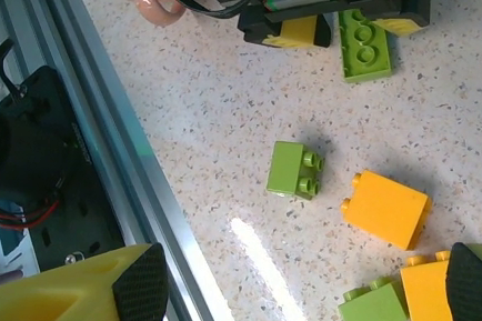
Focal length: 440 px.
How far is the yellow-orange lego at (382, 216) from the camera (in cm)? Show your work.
Real size ≈ 3.1 cm
Opposite edges: (374, 235), (397, 182)
Size in the image = √((397 - 374)² + (235 - 182)²) = 58 px
Distance = focal length · real size / size in the image = 440 · 3.1 / 58 = 23.5 cm
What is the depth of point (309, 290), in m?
0.268
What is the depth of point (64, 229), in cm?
33.7
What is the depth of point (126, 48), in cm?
38.8
